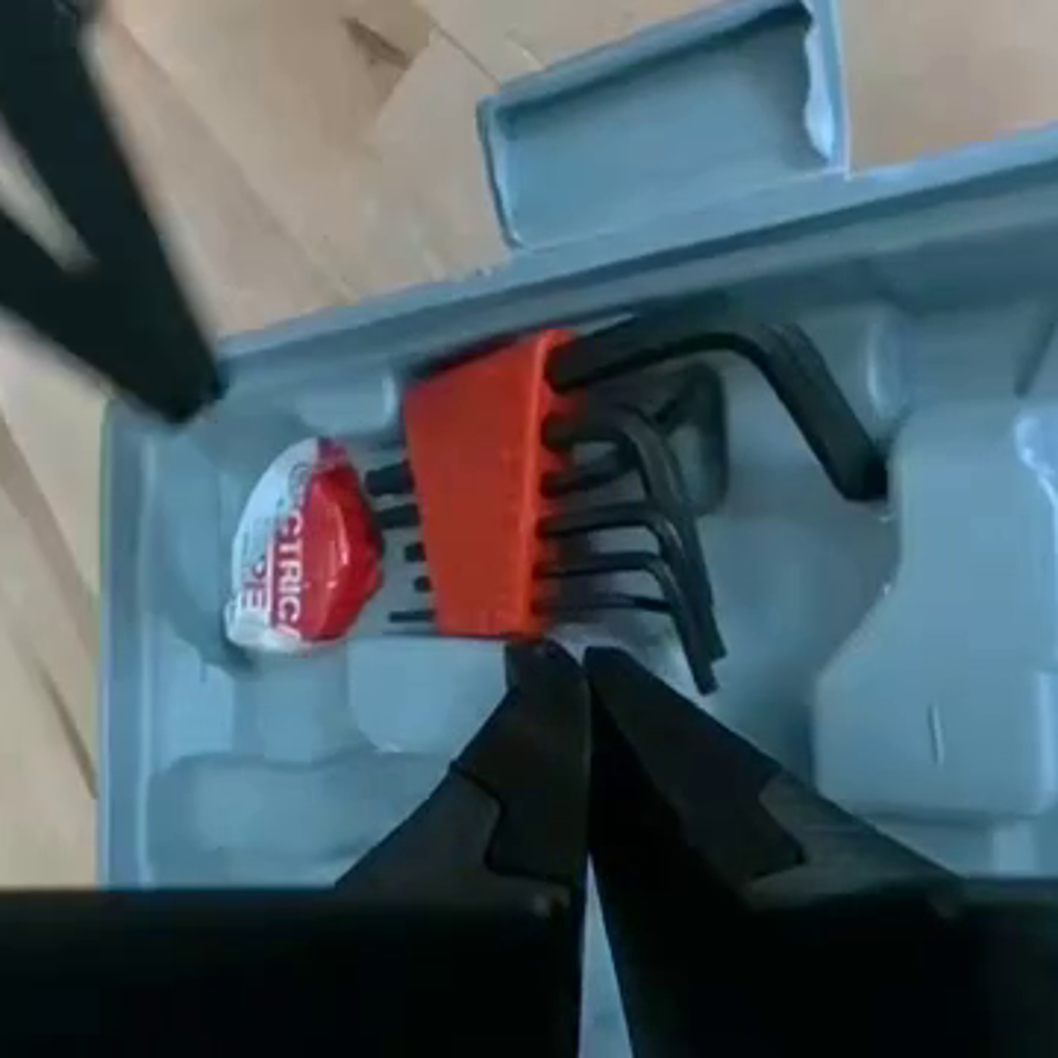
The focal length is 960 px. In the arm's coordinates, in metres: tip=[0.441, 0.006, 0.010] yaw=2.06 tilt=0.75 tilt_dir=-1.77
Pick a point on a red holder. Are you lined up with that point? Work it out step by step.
Red holder: pixel (506, 489)
Where the gripper would land if lowered vertically: (651, 688)
Offset right in the picture ≈ -0.009 m
Offset up in the picture ≈ 0.024 m
Picture right, in the arm's axes = (cos(yaw), sin(yaw)) = (cos(2.06), sin(2.06)) = (-0.470, 0.883)
Picture up, in the arm's axes = (-sin(yaw), cos(yaw)) = (-0.883, -0.470)
Move = offset right × picture right + offset up × picture up = -0.009 × (-0.470, 0.883) + 0.024 × (-0.883, -0.470) = (-0.017, -0.019) m
New position = tip + move = (0.441, 0.006) + (-0.017, -0.019) = (0.424, -0.013) m
Distance to move = √((-0.017)² + (-0.019)²) = 0.025 m
Lined up (within 0.02 m)? 0.025 ≥ 0.02, so no
